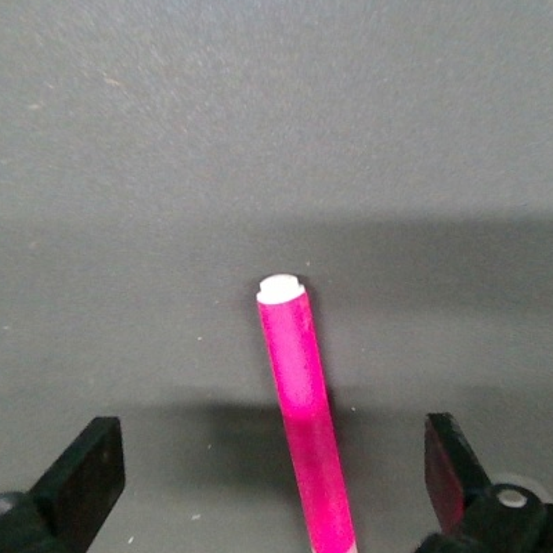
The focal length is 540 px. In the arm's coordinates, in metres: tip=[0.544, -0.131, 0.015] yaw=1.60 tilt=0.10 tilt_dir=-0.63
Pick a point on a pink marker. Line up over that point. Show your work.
Pink marker: at (306, 425)
Going straight down, the gripper lands at: (283, 421)
Error right in the image ≈ 0.009 m
Error up in the image ≈ 0.007 m
Image right, in the arm's axes = (cos(yaw), sin(yaw)) = (cos(1.60), sin(1.60)) = (-0.029, 1.000)
Image up, in the arm's axes = (-sin(yaw), cos(yaw)) = (-1.000, -0.029)
Move = error right · image right + error up · image up = 0.009 · (-0.029, 1.000) + 0.007 · (-1.000, -0.029) = (-0.007, 0.009) m
Target = tip + move = (0.544, -0.131) + (-0.007, 0.009) = (0.537, -0.122) m
Length of the move = √((-0.007)² + 0.009²) = 0.011 m
Lined up before the move (within 0.02 m)? 0.011 < 0.02, so yes
